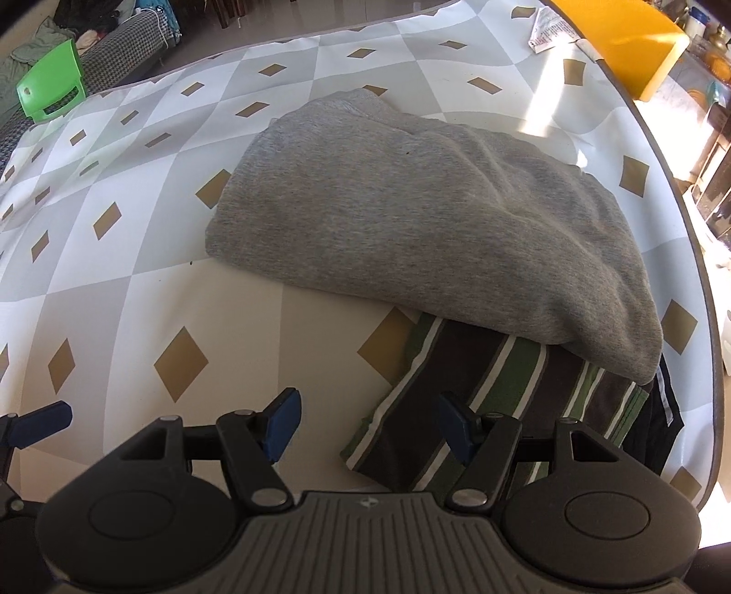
What's the z-distance of the surface at <162, 166> from the camera?
[1] 187mm [2] 353mm
Answer:
2
please estimate depth for the surface at <591, 69>
[1] 535mm [2] 306mm
Answer:
2
Tell me the distance from the camera to the surface at <500, 395>.
[1] 203mm [2] 288mm [3] 143mm
Answer:
1
Let me know the depth of the surface at <533, 49>.
[1] 182mm [2] 531mm [3] 260mm [4] 372mm
Answer:
4
From the camera, how far is the surface at <249, 235>?
[1] 42mm [2] 77mm [3] 253mm [4] 139mm
Answer:
3
For this image, determine the depth of the surface at <569, 374>.
[1] 378mm [2] 220mm
Answer:
2
